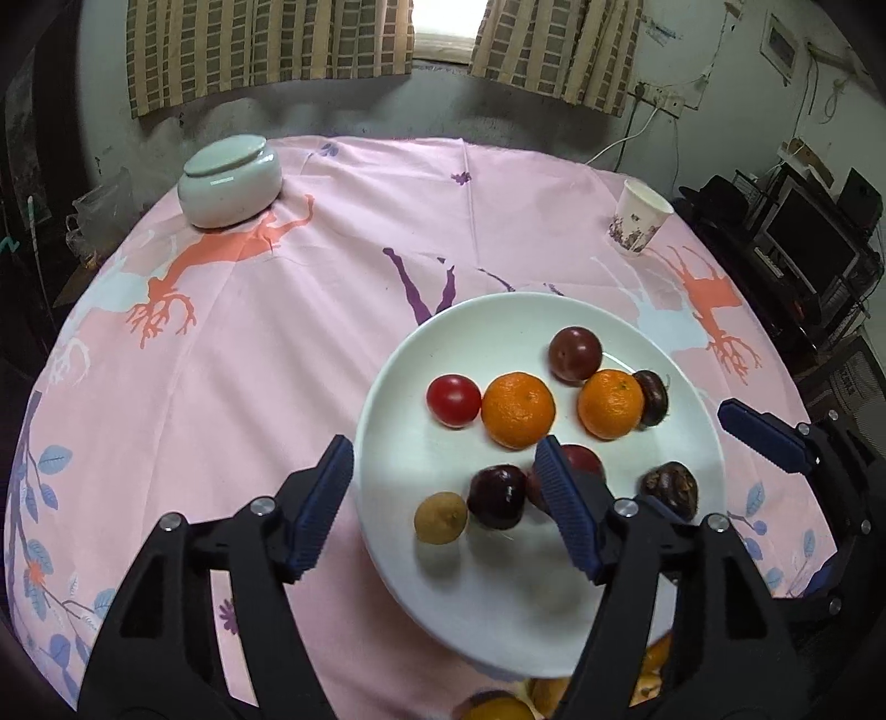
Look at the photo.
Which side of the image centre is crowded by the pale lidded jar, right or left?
left
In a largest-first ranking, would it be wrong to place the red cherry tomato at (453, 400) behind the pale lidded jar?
no
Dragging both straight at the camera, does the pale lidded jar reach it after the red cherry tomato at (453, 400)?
yes
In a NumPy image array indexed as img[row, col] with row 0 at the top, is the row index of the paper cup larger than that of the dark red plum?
no
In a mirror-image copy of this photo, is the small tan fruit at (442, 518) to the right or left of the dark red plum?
right
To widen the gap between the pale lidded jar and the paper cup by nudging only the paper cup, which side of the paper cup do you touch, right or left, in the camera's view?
left
